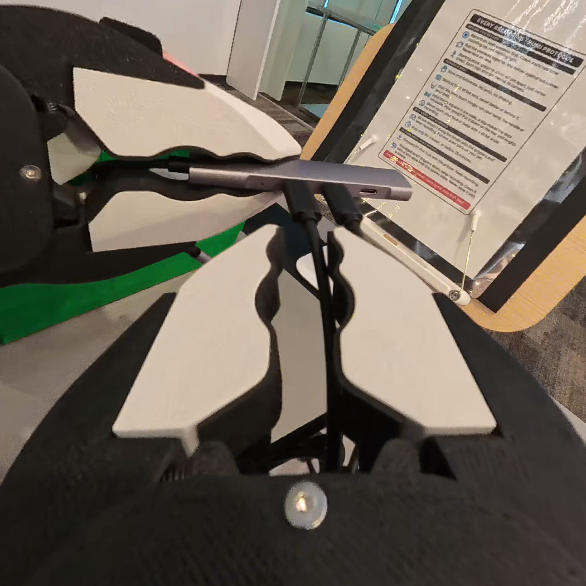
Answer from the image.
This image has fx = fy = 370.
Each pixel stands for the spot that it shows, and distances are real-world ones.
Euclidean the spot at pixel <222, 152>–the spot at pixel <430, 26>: 37.5 cm
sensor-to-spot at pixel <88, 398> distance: 7.4 cm
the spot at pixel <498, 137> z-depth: 35.2 cm
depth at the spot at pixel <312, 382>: 42.4 cm
